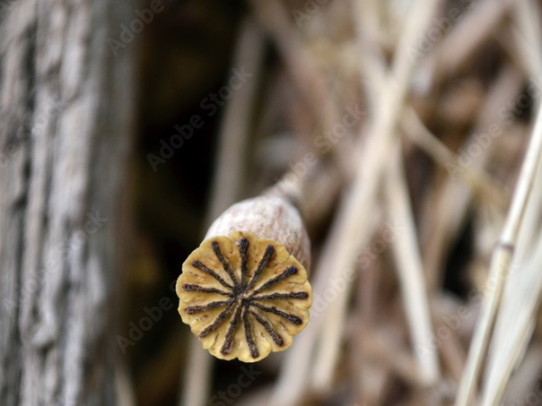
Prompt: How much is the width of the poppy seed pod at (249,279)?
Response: 12 millimeters.

